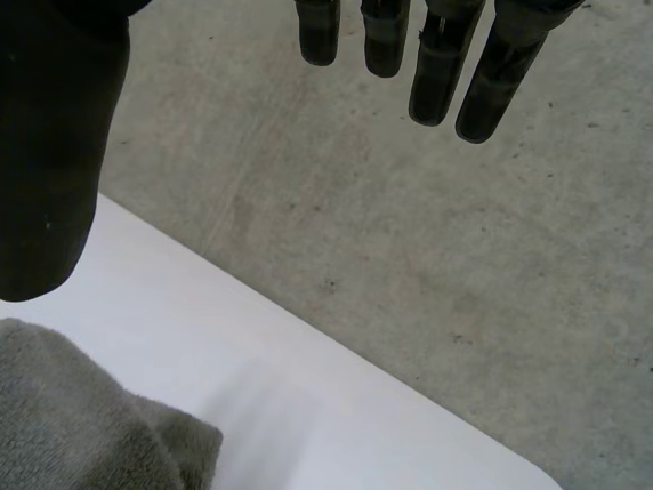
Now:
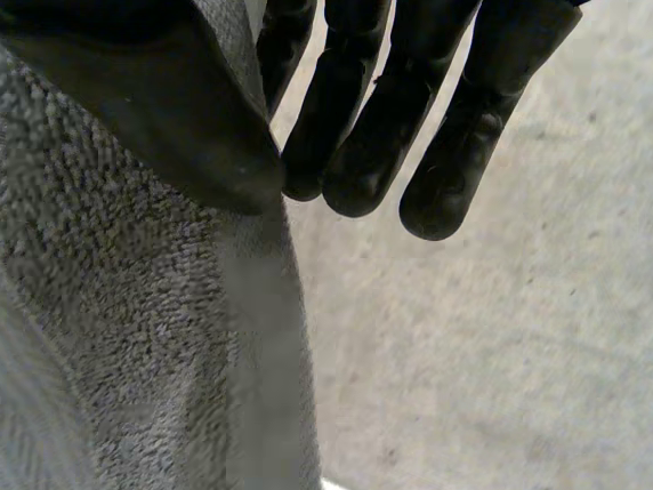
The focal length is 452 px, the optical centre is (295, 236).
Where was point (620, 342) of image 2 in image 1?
[571, 229]
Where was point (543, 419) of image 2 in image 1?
[479, 281]
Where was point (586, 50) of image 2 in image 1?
out of view
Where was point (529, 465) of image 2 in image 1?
[451, 315]
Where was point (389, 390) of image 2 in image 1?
[348, 227]
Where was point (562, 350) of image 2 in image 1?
[519, 225]
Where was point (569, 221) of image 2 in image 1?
[576, 105]
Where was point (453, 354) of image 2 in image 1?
[419, 208]
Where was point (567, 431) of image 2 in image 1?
[495, 294]
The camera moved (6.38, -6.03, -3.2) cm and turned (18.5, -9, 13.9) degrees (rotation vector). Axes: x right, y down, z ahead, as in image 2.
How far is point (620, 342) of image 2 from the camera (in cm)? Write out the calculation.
Same point in image 1: (571, 229)
Lens distortion: small
Without the rotation = (571, 229) rotated by (-18.5, 9, -13.9) degrees = (696, 299)
Parallax in x = 696 − 620 = 76 px
Pixels from centre = 696 − 295 = 401 px
Depth = (focal length × move right − pixels from centre × move ahead) ÷ parallax = (452 × 6.38 − 401 × (-3.2)) ÷ 76 = (2883.76 − (-1283.2)) ÷ 76 = 4166.96 ÷ 76 = 54.8 cm
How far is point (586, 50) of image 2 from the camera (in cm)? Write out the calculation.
Same point in image 1: out of view, so can't triangulate
Estimated depth ≈ 59.1 cm
